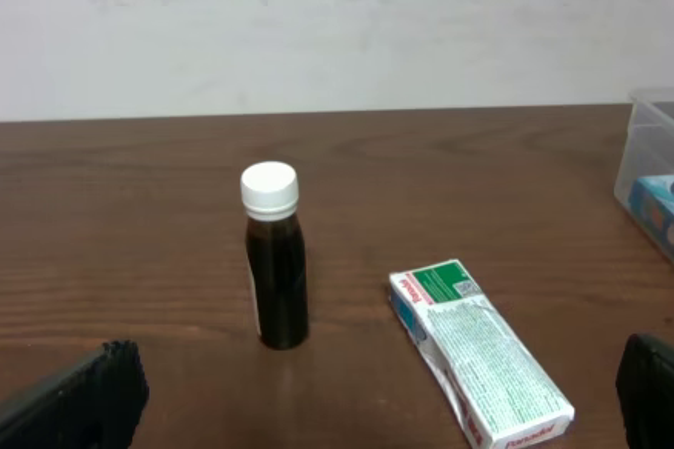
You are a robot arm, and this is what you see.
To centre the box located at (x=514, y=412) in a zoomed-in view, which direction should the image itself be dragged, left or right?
Left
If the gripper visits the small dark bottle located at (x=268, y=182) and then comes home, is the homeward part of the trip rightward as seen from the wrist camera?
Yes
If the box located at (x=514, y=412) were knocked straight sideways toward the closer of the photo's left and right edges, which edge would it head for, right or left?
Right
